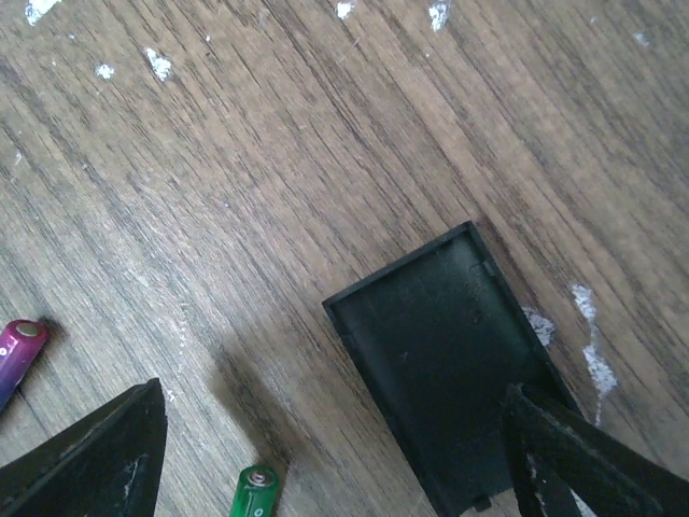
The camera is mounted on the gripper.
1. Loading items starting from the right side of the image, is the purple-blue battery at (23, 338) loaded after or before the green battery at (256, 485)?
After.
2. Scanning the photo from top to bottom, which of the purple-blue battery at (23, 338) or the green battery at (256, 485) would you reach last?
The green battery.
3. True or false: from the camera, it is false that the green battery at (256, 485) is left of the purple-blue battery at (23, 338)?
True.
